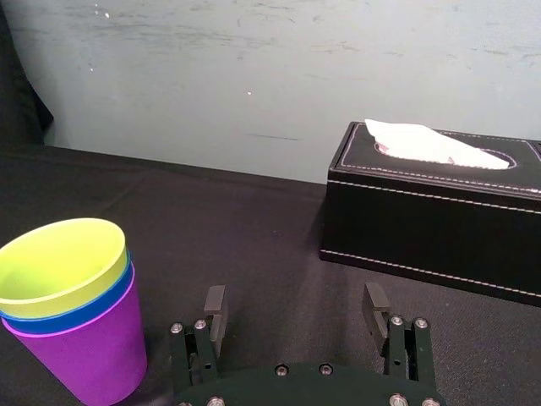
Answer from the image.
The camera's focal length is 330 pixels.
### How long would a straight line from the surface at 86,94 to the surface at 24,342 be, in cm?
83 centimeters

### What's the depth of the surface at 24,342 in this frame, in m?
0.16 meters

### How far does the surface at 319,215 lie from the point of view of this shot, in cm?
38 centimeters

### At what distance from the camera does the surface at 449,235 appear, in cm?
26 centimeters

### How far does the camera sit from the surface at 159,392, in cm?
21 centimeters

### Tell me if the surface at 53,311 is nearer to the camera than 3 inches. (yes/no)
No

